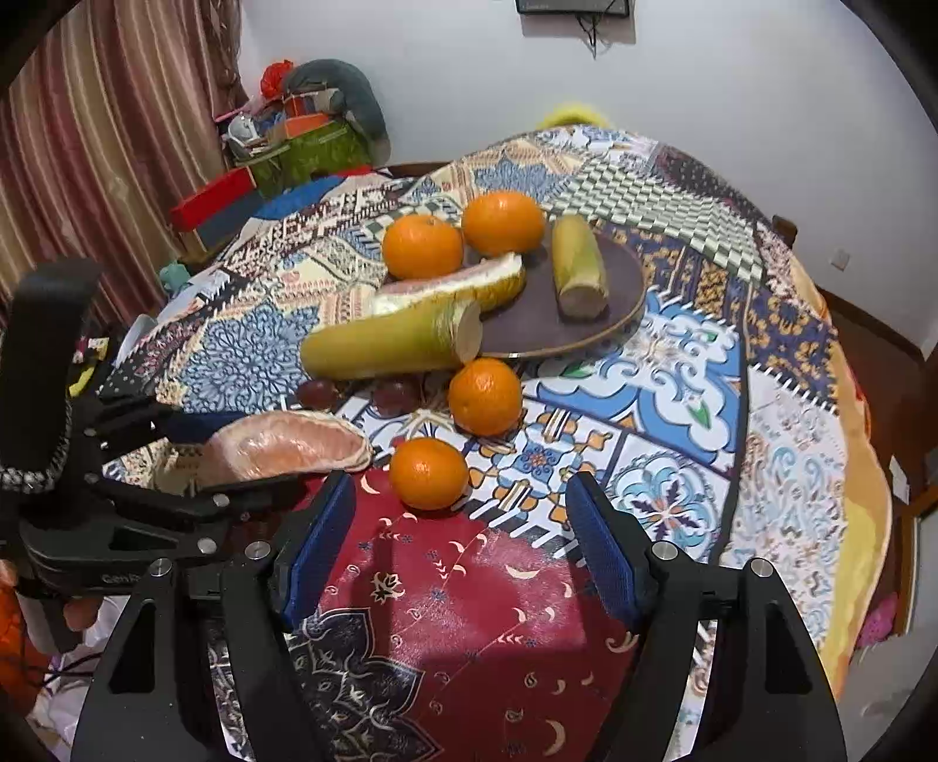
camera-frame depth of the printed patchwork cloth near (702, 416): 0.164 metres
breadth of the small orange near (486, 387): 0.035 metres
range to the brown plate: 0.228 metres
